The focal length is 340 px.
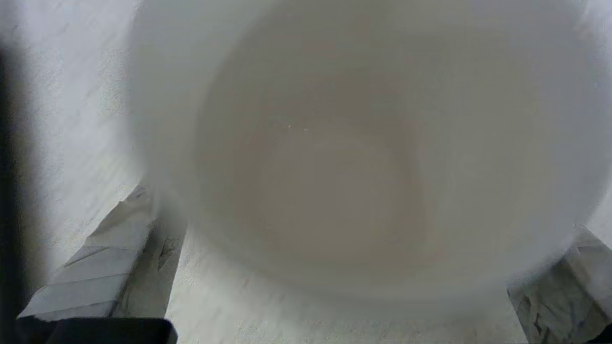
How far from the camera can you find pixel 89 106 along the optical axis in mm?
161

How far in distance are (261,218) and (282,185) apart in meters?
0.02

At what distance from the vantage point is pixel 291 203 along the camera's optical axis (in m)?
0.15

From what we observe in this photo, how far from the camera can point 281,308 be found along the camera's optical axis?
0.455ft

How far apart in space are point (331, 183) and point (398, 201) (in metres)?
0.03

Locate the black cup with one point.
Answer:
(375, 139)

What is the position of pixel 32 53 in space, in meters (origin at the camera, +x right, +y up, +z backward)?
(-0.135, 0.059, -0.167)

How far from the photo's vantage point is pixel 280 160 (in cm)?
15.1

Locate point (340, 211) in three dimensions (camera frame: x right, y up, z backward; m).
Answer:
(0.015, -0.017, -0.146)

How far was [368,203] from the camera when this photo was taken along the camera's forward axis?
0.15 metres

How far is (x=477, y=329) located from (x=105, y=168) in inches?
6.80

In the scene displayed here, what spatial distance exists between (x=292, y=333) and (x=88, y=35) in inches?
6.79

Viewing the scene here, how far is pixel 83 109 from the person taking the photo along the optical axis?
0.526ft

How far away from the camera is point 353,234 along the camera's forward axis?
0.14 meters

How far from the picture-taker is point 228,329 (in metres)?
0.13
